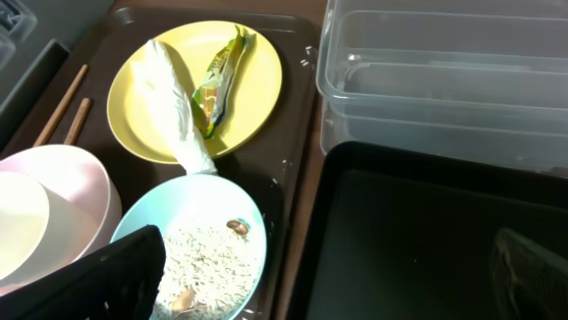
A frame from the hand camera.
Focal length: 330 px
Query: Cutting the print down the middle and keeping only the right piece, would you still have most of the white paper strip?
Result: no
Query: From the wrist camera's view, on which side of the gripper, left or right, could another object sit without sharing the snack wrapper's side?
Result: right
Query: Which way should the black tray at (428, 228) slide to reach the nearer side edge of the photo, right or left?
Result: right
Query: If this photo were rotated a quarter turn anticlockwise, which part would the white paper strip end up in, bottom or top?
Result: bottom
